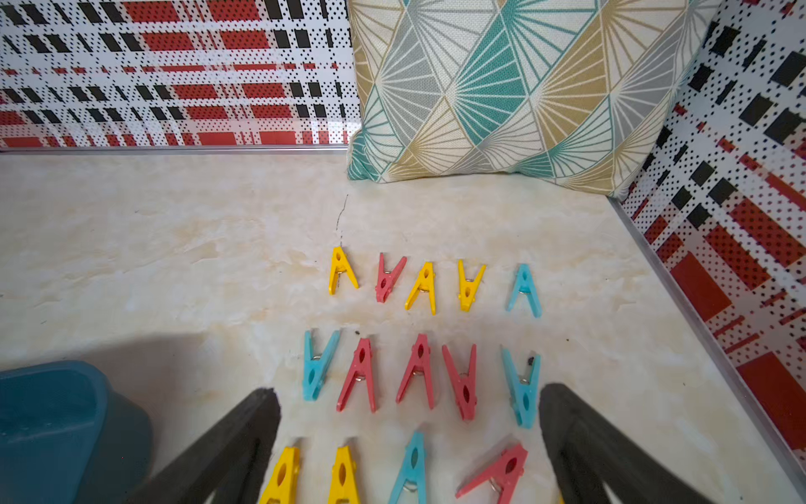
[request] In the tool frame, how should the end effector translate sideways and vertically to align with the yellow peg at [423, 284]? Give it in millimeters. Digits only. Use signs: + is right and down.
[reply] (+18, +74)
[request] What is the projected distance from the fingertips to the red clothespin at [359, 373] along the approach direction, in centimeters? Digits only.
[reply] 10.9
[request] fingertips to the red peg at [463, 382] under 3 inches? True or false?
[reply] false
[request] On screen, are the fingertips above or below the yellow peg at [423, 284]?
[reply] below
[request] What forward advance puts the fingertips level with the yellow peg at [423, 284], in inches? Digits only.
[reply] 7.2
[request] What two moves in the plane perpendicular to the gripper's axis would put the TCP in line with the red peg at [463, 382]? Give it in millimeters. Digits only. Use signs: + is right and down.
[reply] (+47, +106)
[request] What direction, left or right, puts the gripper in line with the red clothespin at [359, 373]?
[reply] left
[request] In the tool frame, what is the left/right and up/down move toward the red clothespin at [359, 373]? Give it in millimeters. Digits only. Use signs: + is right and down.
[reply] (-40, +109)
